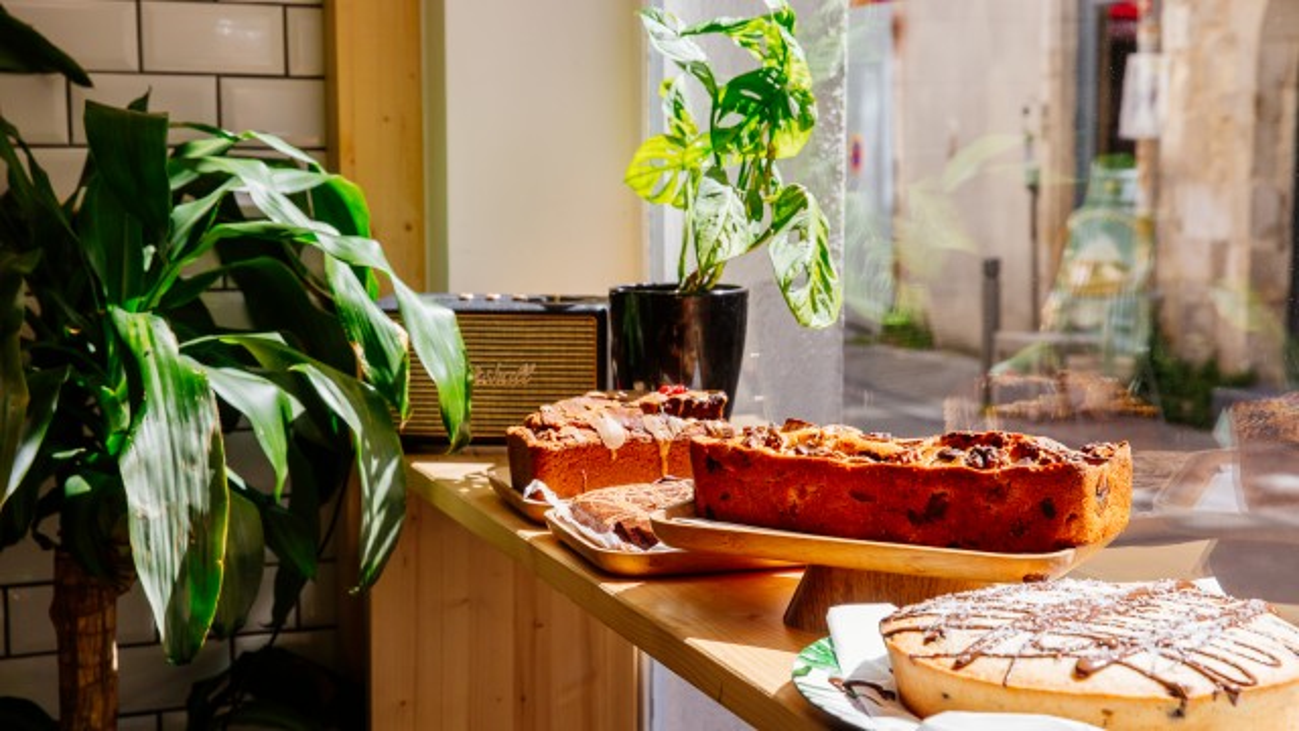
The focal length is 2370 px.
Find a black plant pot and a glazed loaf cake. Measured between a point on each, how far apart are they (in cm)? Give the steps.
Black plant pot: pixel (678, 338), depth ≈ 217.7 cm
Glazed loaf cake: pixel (914, 488), depth ≈ 168.4 cm
Gap across the image ≈ 19.6 cm
Depth gap = 217.7 − 168.4 = 49.3 cm
Distance = √(gap across the image² + depth gap²) = √(19.6² + 49.3²) = 53.1 cm
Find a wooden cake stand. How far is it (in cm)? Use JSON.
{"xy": [859, 565], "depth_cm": 167.8}
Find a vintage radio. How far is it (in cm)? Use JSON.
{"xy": [514, 360], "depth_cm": 234.5}
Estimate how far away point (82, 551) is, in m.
2.178
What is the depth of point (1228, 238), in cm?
173.2
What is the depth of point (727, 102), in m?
2.142
